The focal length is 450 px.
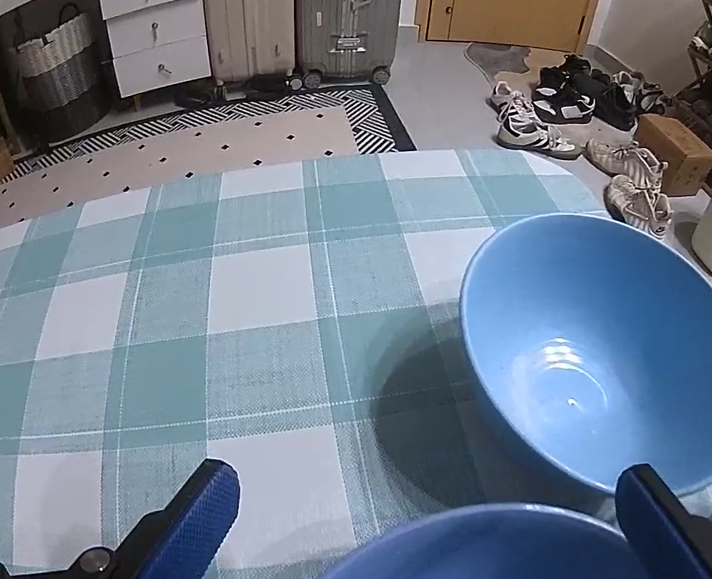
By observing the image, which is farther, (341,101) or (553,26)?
(553,26)

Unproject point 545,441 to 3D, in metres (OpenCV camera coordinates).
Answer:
(0.109, 0.088, 0.236)

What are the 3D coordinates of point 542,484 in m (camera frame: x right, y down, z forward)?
(0.103, 0.109, 0.221)

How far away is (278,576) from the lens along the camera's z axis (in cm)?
19.4

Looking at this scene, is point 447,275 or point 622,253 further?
point 447,275

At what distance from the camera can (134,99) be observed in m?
1.454

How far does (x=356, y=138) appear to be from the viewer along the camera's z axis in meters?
1.272

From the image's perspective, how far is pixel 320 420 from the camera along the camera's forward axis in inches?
9.95

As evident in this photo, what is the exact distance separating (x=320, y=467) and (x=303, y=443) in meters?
0.018

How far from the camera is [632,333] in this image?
24.9 centimetres

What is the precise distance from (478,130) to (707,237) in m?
0.765

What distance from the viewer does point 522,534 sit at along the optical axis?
0.450 feet

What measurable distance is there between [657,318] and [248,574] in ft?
0.919

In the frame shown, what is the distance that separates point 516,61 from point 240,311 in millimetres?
2011

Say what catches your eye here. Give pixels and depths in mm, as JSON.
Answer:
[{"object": "large bowl", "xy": [607, 356], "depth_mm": 261}]

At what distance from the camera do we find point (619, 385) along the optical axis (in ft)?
0.829

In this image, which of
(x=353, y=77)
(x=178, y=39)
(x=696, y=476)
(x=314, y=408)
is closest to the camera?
(x=696, y=476)

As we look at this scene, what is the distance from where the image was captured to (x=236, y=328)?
296 mm
